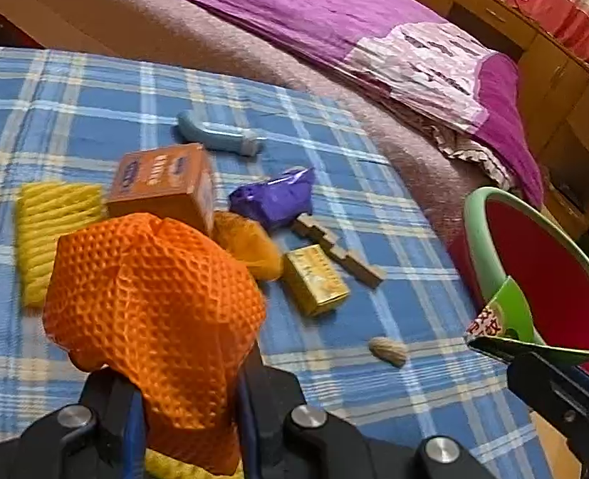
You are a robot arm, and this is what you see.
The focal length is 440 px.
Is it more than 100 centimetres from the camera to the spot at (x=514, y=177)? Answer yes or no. No
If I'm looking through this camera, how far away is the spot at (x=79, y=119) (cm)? 29.5 centimetres
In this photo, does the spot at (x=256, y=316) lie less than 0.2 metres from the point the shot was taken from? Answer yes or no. Yes
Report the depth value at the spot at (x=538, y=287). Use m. 0.502 metres
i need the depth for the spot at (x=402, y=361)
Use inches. 10.6 inches
